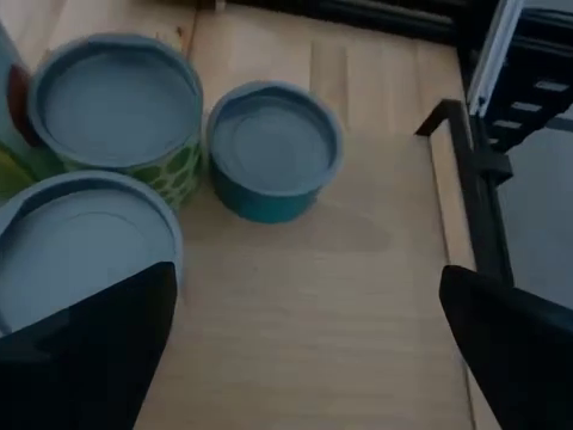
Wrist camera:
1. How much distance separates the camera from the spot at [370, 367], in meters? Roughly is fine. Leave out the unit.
0.18
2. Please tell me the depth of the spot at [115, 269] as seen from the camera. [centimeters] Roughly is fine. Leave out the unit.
13
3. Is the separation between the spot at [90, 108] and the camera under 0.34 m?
Yes.
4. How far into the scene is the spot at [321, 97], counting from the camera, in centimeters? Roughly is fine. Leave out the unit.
44
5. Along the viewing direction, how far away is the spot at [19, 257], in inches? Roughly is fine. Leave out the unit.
5
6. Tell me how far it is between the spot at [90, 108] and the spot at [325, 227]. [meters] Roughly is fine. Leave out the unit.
0.12
